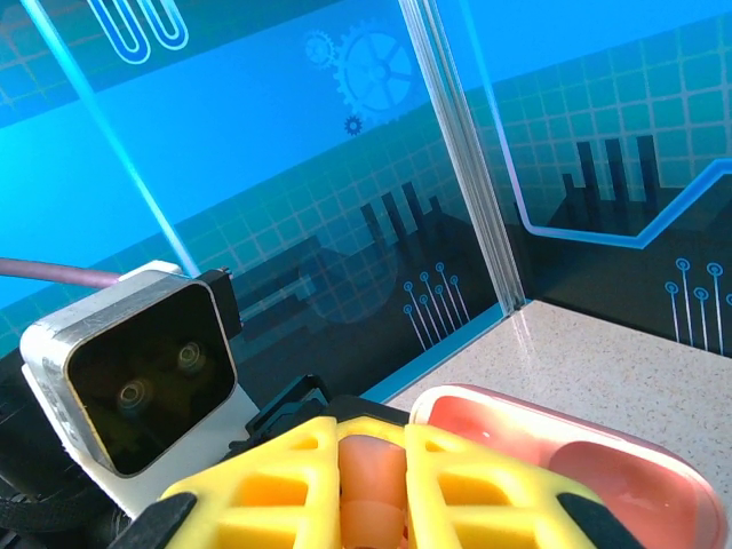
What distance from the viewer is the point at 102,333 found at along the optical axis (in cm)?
10.4

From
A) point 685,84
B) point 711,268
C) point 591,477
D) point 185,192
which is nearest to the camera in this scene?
point 591,477

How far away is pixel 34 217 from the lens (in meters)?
0.57

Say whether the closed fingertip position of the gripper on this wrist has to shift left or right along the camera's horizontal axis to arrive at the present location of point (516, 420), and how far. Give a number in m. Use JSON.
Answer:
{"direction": "right", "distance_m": 0.030}

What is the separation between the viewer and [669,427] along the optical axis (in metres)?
0.51

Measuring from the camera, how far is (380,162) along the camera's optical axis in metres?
0.76

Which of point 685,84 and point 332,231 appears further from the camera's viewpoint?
point 332,231

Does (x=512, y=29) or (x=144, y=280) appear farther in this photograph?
(x=512, y=29)

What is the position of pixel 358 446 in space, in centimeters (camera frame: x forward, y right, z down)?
(8.5, -0.2, 3.2)

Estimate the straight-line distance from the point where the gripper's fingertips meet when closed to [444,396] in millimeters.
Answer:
20

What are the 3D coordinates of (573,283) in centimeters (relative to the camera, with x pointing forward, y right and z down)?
(75.6, 34.9, 0.7)

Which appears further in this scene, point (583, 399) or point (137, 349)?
point (583, 399)

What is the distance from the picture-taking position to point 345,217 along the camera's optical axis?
0.75 m

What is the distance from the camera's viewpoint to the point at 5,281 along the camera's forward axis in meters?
0.57

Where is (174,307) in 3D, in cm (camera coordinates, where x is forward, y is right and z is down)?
(12.0, -5.2, 0.8)

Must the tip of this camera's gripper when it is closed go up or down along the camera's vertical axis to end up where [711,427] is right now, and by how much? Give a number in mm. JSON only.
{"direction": "down", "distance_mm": 130}

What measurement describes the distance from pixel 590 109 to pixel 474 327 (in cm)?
44.5

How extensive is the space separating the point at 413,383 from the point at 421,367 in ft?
0.16

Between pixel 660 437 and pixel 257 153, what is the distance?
643 mm

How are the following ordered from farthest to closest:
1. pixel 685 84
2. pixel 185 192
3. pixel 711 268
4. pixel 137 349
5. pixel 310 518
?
pixel 185 192 > pixel 711 268 > pixel 685 84 > pixel 137 349 > pixel 310 518

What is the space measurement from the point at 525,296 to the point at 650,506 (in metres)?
0.85

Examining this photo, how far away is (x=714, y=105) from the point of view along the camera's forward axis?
453 mm

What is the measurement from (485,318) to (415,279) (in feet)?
0.59

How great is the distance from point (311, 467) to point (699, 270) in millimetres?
640

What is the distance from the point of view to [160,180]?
62.5 cm

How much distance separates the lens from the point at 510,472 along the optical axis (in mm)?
69

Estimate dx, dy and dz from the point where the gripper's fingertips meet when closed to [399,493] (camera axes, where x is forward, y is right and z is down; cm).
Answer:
(-1.1, 0.4, 0.5)
